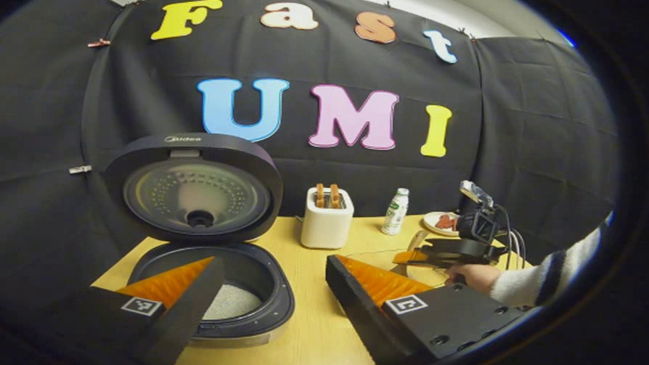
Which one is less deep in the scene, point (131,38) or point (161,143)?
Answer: point (161,143)
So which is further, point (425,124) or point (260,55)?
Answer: point (425,124)
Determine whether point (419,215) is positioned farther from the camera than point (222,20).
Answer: Yes
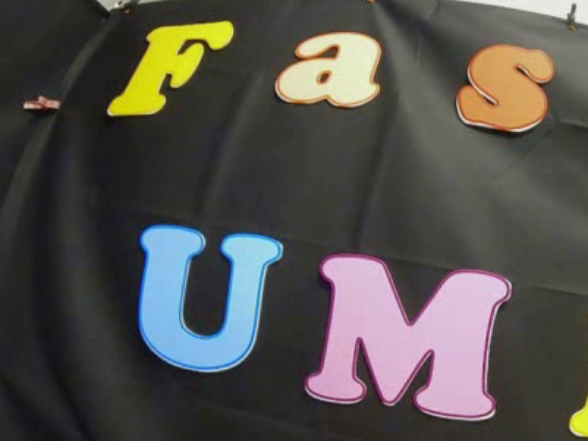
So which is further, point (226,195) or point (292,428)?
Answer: point (226,195)
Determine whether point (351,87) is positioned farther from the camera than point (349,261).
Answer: Yes
